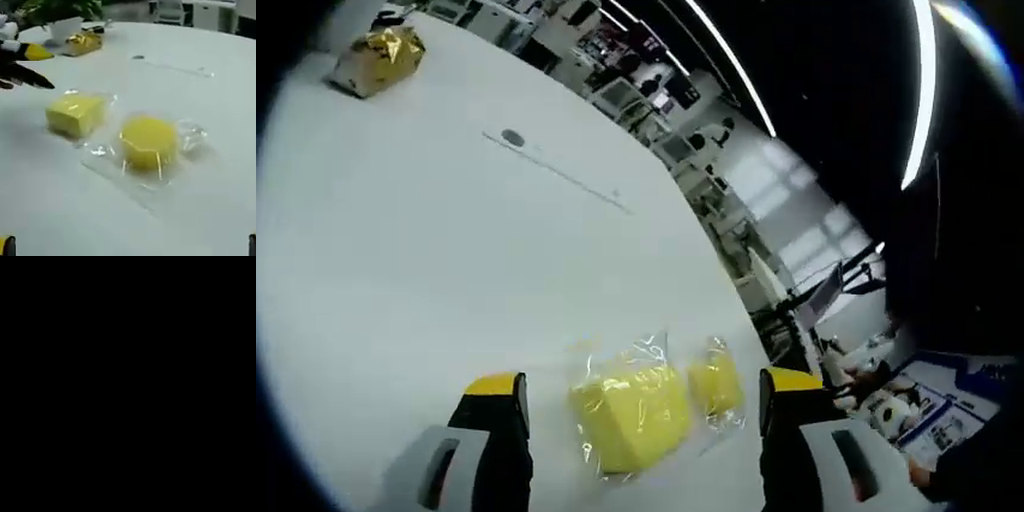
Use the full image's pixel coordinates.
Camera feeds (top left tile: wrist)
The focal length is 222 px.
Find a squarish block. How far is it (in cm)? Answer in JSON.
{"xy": [75, 114], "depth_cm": 36.3}
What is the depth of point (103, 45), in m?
0.872
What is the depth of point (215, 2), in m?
2.673
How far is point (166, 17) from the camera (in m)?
3.213
